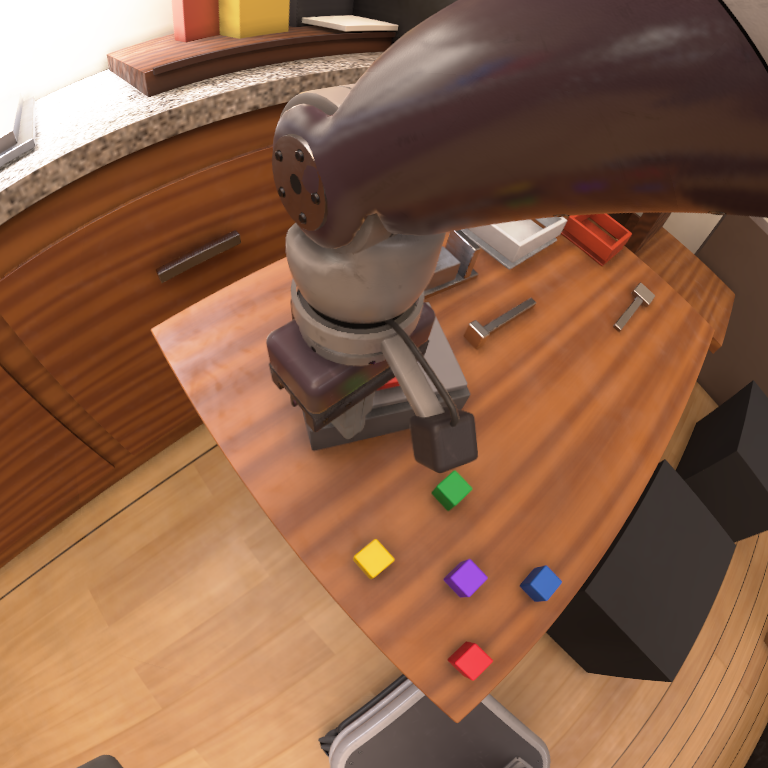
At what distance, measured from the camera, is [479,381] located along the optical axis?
45.6 cm

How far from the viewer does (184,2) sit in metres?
0.49

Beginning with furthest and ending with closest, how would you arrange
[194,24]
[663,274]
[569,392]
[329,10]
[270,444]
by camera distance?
[663,274]
[329,10]
[194,24]
[569,392]
[270,444]

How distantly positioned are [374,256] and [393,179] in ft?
0.15

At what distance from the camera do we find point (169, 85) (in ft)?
1.61

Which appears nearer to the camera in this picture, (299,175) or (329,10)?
(299,175)

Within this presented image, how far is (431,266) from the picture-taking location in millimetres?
163

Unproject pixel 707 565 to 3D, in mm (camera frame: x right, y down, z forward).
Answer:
(845, 474, 720)

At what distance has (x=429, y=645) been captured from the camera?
0.30 meters

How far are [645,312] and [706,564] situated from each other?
0.73m

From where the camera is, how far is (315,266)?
0.15 m

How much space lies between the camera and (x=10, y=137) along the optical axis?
1.136ft

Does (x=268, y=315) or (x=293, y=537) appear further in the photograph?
(x=268, y=315)

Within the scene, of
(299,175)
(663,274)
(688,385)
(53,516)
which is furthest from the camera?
(663,274)

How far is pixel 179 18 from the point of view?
53.0cm

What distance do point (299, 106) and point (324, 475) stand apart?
32.5 centimetres

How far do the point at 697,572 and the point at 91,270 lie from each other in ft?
4.89

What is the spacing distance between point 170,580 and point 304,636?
16.03 inches

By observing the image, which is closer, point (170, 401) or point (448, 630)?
point (448, 630)

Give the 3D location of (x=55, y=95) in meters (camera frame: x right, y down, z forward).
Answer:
(-0.813, -0.714, 0.552)

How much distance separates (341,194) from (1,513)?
123.7 centimetres

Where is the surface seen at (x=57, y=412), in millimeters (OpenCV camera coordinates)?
(-745, 65, 693)

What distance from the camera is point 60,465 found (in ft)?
2.56
